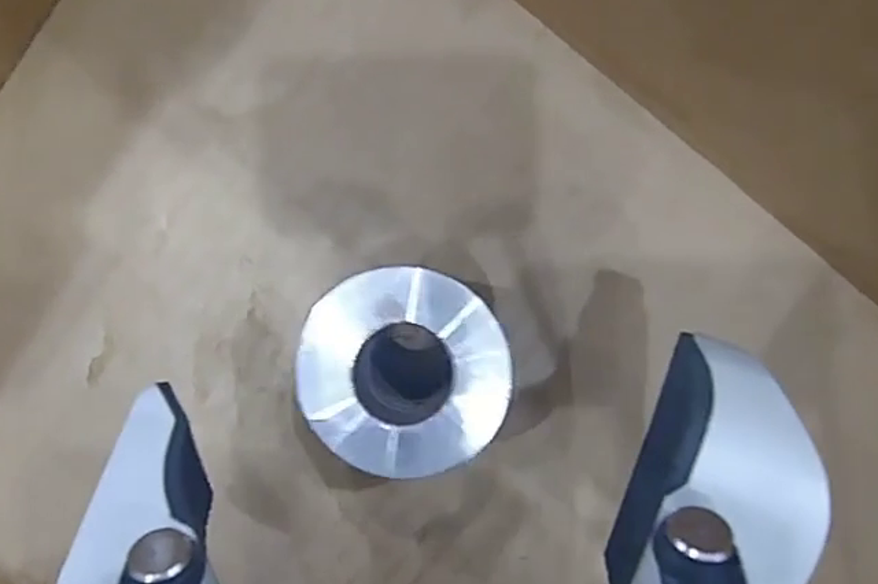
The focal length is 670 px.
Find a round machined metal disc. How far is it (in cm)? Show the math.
Position in the image: (402, 358)
Endpoints: (295, 372), (512, 372)
Apparent size = 512 - 295 = 217 px
Real size ≈ 3.9 cm
Distance = focal length × real size / apparent size = 670 × 3.9 / 217 = 12.0 cm
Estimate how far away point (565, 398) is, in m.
0.167
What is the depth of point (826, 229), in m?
0.141
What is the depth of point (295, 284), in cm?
16.6
